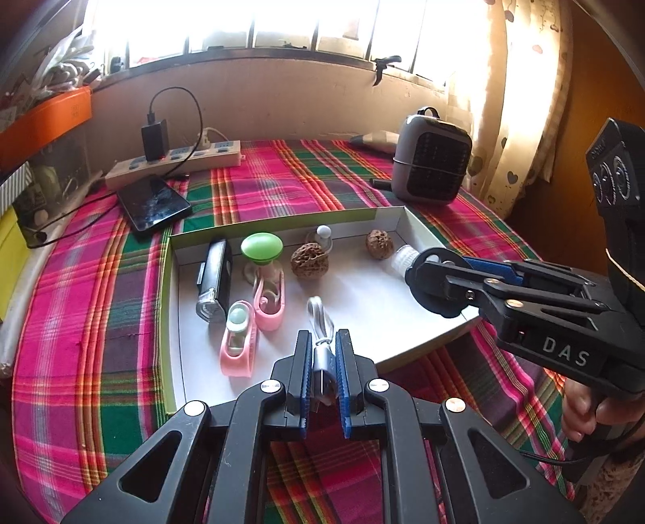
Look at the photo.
What is the depth value of the dark phone at column 155, row 206? (in millimeters) 252 mm.
Of the white power strip at column 177, row 161 and point column 332, row 365, which is a longer way from the camera? The white power strip at column 177, row 161.
How far back from the lens is the black charger at column 155, row 139? (in millimeters) 295 mm.
